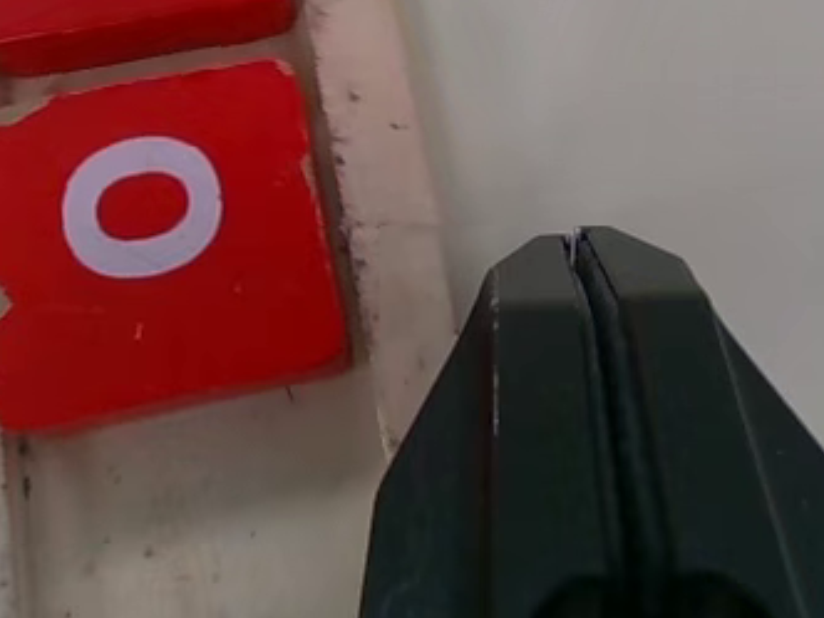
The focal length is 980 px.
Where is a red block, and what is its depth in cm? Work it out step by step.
Position in the image: (150, 222)
Endpoints: (113, 88), (174, 403)
Span in the image = √((174 - 113)² + (403 - 88)²) = 321 px
True span ≈ 3.2 cm
Distance from the camera = focal length · true span / span in the image = 980 · 3.2 / 321 = 9.8 cm
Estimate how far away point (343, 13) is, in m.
0.108
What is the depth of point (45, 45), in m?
0.099
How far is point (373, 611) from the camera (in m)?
0.058
